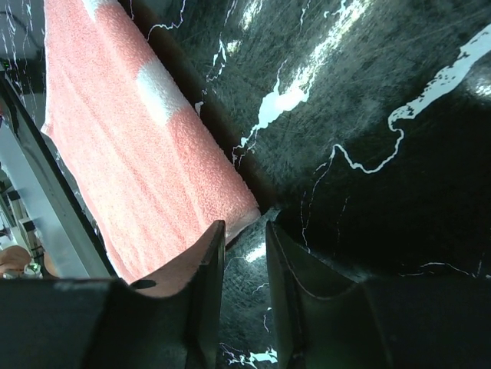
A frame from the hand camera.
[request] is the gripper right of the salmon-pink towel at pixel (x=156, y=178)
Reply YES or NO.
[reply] YES
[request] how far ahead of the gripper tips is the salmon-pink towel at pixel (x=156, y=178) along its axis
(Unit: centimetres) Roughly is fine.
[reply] Roughly 5 cm
